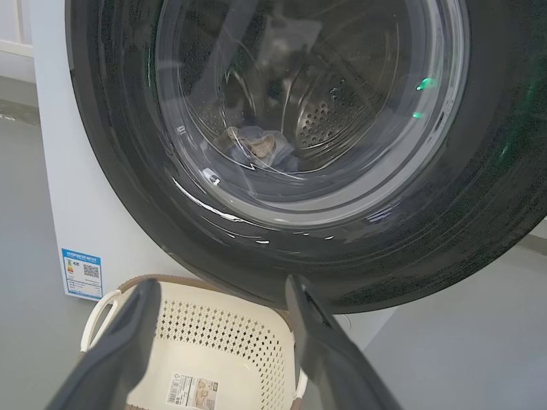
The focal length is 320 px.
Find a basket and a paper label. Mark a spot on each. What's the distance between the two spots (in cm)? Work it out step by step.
Basket: pixel (223, 343), depth ≈ 56.7 cm
Paper label: pixel (194, 390), depth ≈ 50.4 cm
Difference across the image ≈ 6.9 cm
Depth difference = 56.7 − 50.4 = 6.3 cm
Straight-line distance = √(difference across the image² + depth difference²) = √(6.9² + 6.3²) = 9.3 cm
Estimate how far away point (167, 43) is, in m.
0.349
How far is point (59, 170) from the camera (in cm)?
43.6
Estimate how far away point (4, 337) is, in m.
0.508
